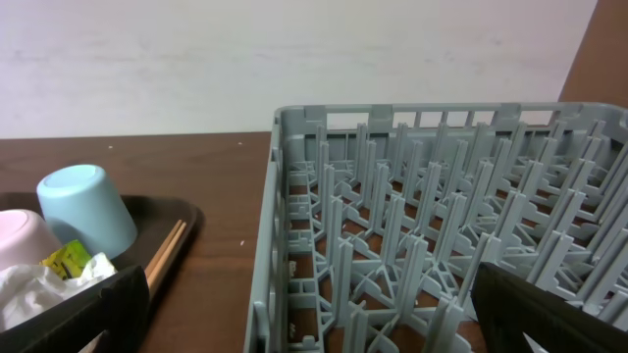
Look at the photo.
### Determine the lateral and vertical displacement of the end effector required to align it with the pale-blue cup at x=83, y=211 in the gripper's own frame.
left: 21.2cm, down: 8.1cm

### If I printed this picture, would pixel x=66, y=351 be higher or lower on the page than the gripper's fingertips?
lower

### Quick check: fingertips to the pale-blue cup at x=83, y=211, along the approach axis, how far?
roughly 17.9cm

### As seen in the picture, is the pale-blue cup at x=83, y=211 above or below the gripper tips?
above

